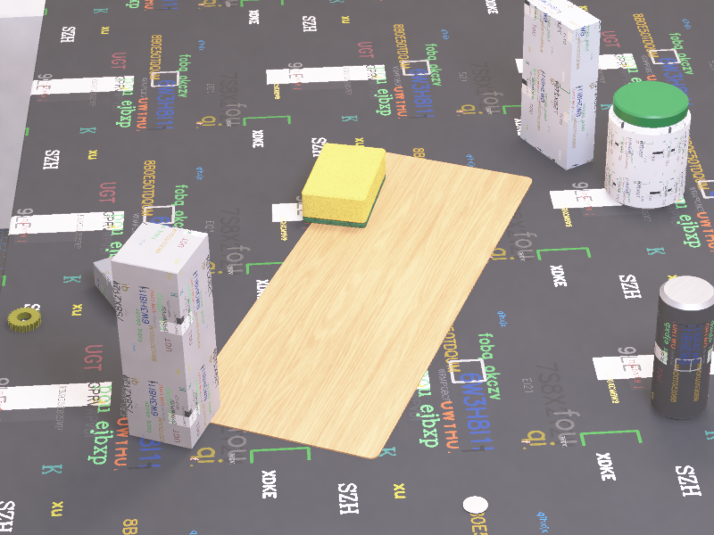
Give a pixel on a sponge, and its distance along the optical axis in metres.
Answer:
(344, 185), 2.156 metres

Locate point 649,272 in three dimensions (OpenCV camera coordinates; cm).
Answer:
(30.5, 0.5, 208.0)

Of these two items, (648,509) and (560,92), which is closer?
(648,509)

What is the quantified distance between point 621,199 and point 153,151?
542 mm

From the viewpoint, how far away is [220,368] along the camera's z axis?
6.412 ft

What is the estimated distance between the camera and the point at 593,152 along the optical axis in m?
2.259

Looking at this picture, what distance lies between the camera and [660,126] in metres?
2.117

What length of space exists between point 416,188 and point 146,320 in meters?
0.523

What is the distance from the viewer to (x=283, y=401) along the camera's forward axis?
6.264 ft

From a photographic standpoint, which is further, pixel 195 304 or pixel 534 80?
pixel 534 80

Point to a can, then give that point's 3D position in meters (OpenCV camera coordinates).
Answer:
(683,348), at (0.298, 0.074, 1.825)

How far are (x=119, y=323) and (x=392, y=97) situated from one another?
69.8 centimetres

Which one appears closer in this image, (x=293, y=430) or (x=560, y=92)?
(x=293, y=430)

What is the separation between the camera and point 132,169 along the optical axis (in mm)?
2268

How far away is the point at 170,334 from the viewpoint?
178.3 cm

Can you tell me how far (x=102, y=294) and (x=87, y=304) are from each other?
0.022 m

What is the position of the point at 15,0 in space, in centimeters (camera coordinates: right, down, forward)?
(-58.8, -46.0, 343.4)

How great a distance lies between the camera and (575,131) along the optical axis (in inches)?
87.64

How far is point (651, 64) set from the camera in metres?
2.449
